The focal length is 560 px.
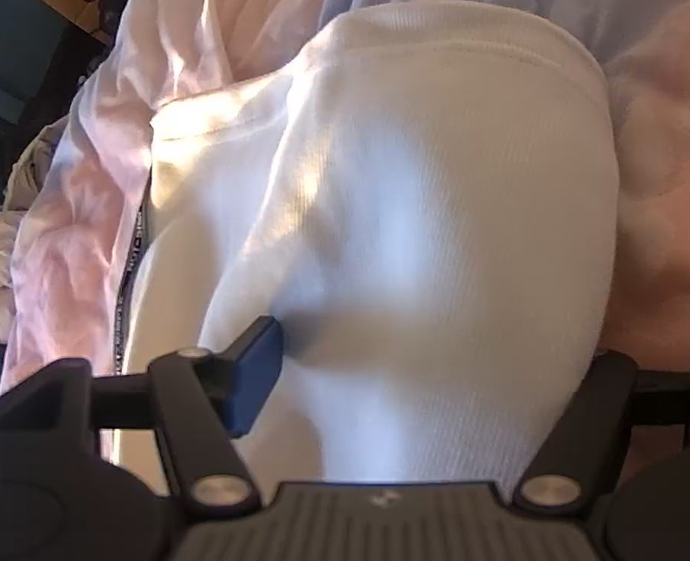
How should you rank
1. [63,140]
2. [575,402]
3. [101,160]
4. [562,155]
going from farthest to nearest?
[63,140] > [101,160] > [562,155] > [575,402]

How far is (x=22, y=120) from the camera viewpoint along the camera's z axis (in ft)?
4.193

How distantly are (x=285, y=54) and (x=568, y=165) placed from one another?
0.775 ft

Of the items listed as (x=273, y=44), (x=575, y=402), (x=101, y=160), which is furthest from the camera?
(x=101, y=160)

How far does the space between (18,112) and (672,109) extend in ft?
5.544

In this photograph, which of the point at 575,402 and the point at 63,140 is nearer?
the point at 575,402

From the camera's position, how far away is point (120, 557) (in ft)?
0.163

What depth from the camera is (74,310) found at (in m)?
0.398

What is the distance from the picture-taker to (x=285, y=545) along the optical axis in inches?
2.13

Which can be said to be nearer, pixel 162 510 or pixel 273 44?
pixel 162 510

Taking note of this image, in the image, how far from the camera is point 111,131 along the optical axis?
41.8 centimetres

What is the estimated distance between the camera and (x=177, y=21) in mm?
400

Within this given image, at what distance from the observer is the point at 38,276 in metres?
0.453

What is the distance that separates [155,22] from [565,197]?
43.9 centimetres

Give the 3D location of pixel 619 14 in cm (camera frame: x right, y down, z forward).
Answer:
(9.0, -8.6, 15.6)

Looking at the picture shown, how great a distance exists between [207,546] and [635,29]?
179mm

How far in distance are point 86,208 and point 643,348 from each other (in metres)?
0.430

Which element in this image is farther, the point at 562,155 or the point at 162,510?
the point at 562,155

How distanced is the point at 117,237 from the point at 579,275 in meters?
0.350

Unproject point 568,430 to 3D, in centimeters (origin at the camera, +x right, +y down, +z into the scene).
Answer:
(3.0, 2.2, 7.3)

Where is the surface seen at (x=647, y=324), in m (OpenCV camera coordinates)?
(0.073, 0.013, 0.123)

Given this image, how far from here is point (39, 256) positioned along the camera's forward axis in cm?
46.2

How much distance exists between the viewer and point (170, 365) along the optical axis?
0.324 feet
